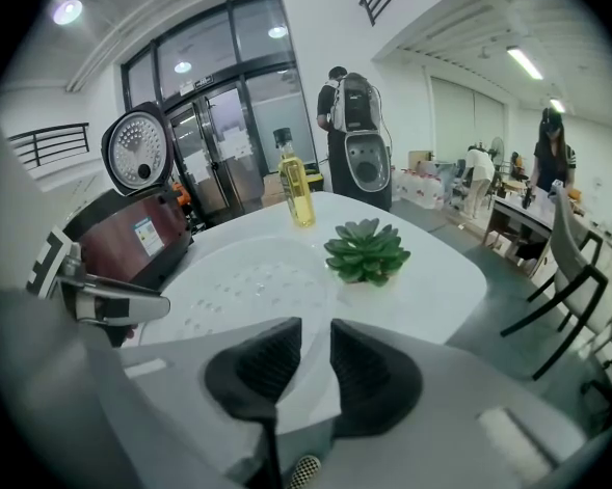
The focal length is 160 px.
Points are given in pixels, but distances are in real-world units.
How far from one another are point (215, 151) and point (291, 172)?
306.4 centimetres

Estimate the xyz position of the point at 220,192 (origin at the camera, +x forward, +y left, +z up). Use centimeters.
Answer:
(278.7, 165.7, 99.7)

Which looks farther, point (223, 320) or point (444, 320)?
point (223, 320)

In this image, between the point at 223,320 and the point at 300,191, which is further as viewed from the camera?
the point at 300,191

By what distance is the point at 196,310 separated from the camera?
0.16 metres

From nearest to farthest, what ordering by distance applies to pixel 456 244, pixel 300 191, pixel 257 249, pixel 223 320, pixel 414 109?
pixel 223 320 → pixel 257 249 → pixel 300 191 → pixel 456 244 → pixel 414 109

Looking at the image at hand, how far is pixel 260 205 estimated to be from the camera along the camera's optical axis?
303.1 centimetres

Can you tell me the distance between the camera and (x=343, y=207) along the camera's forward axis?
405 mm

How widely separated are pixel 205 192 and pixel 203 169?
445 mm

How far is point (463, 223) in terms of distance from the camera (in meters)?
1.38

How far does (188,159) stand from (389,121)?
3.65 m

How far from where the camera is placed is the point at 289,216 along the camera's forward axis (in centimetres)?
44.1

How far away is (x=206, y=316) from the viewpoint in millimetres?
160

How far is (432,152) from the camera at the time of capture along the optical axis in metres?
2.24

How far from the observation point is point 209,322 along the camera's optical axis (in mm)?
156

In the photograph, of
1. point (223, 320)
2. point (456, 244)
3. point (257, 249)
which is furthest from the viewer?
point (456, 244)

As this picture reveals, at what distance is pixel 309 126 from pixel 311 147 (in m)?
0.38

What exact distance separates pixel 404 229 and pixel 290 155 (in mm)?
255

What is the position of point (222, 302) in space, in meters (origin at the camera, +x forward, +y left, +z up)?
(0.171, 0.099, -0.069)

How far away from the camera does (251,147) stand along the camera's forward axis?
8.012 feet

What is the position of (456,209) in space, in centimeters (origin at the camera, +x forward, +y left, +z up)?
(179.7, -232.3, 55.2)

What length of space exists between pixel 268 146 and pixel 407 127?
2.49 metres

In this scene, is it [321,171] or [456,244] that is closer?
[456,244]
